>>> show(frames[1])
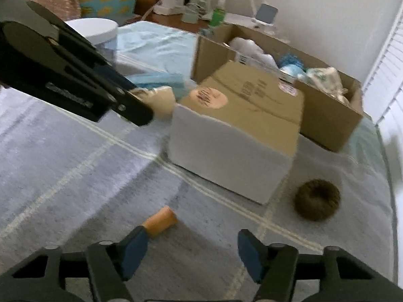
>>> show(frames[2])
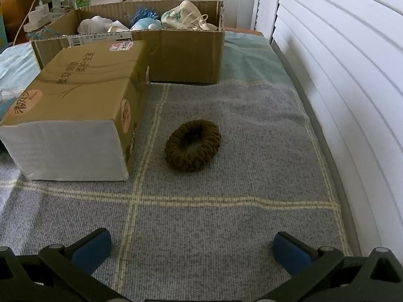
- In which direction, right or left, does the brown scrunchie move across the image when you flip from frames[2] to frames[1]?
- Right.
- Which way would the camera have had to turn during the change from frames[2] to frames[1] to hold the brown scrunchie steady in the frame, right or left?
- Right.
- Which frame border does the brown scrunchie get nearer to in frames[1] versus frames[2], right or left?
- Right.
